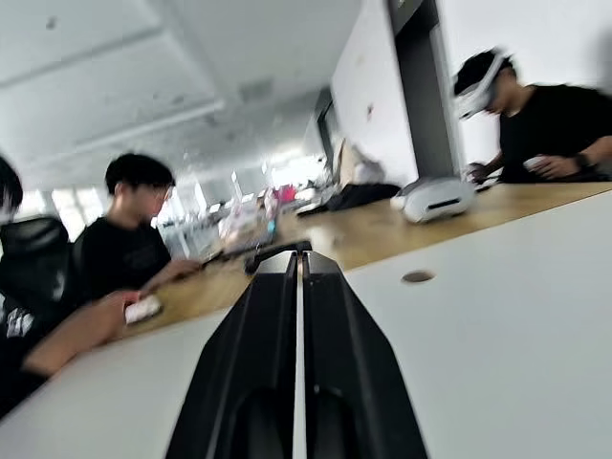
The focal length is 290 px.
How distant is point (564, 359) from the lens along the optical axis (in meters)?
0.237

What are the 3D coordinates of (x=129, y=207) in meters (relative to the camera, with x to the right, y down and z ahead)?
(-0.639, -0.137, 1.039)

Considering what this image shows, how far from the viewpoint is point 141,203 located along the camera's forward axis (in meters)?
1.042

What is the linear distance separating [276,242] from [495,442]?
935 mm

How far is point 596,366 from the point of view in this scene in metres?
0.222

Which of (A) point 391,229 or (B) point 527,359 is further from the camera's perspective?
(A) point 391,229

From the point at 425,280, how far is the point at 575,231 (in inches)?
9.93

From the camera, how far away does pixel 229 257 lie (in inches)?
40.84

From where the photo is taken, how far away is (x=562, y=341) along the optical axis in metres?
0.255

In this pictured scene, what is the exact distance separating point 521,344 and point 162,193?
3.708 feet

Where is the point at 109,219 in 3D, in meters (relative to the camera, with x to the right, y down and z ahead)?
(-0.714, -0.096, 1.042)

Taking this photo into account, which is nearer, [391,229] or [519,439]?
[519,439]

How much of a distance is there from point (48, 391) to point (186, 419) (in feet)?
1.944

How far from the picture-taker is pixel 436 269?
47.1 cm

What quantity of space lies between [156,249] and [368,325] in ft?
4.123

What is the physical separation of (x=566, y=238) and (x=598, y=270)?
11.9 centimetres

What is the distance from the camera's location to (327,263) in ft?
0.273

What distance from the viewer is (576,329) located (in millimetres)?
264

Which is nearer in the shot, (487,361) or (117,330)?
(487,361)

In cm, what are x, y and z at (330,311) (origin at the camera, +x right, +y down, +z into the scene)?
(0.5, 1.5, 6.6)

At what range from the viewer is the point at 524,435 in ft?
0.627

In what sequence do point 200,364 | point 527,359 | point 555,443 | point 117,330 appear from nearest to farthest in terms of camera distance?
1. point 200,364
2. point 555,443
3. point 527,359
4. point 117,330

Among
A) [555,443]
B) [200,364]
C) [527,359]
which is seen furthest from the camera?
[527,359]
